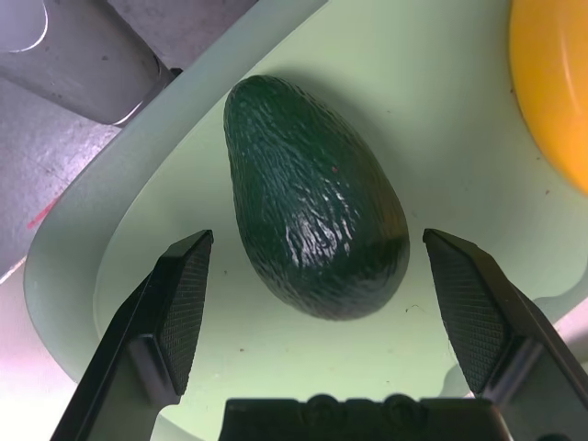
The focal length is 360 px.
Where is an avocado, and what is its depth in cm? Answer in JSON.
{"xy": [313, 234], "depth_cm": 11.8}
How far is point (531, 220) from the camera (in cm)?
18.0
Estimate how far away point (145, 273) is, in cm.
16.9
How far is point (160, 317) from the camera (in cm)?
8.3
